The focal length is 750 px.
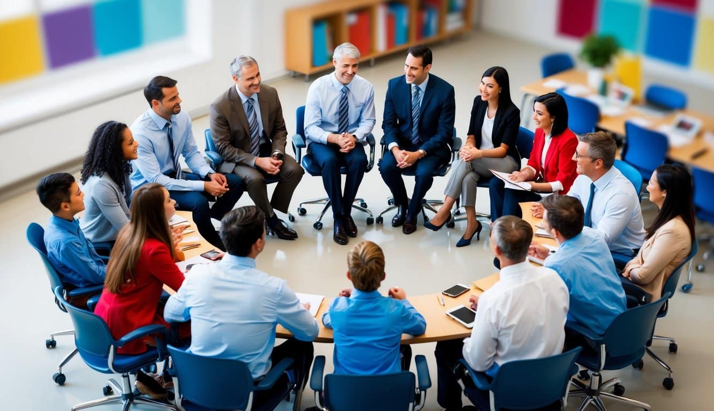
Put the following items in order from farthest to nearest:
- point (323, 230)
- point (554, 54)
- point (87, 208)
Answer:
point (554, 54)
point (323, 230)
point (87, 208)

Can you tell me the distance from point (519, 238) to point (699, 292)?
2.58 meters

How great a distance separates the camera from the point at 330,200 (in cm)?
589

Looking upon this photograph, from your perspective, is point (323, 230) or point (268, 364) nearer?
point (268, 364)

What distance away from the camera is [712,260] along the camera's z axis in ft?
18.9

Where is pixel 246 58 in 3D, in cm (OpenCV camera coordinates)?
(-80, -107, 546)

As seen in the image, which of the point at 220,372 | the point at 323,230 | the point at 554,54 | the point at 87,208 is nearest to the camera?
the point at 220,372

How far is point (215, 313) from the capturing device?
3438 mm

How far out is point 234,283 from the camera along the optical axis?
345cm

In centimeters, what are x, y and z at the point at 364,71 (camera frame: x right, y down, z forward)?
(9, -165, 922)

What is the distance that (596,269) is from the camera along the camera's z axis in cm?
382

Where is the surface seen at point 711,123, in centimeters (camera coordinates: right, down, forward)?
(305, -70, 646)

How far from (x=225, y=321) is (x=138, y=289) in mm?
622

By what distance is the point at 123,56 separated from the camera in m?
7.27

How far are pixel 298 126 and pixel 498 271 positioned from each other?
1934mm

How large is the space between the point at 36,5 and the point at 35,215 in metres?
1.82

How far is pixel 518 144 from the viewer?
5766mm

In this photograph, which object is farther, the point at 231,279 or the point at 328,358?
the point at 328,358

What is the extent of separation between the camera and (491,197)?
5.62 metres

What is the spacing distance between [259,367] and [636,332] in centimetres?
192

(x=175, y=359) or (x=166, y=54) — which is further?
(x=166, y=54)

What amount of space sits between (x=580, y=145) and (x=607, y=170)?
0.72 feet

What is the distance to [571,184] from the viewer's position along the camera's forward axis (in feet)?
17.1
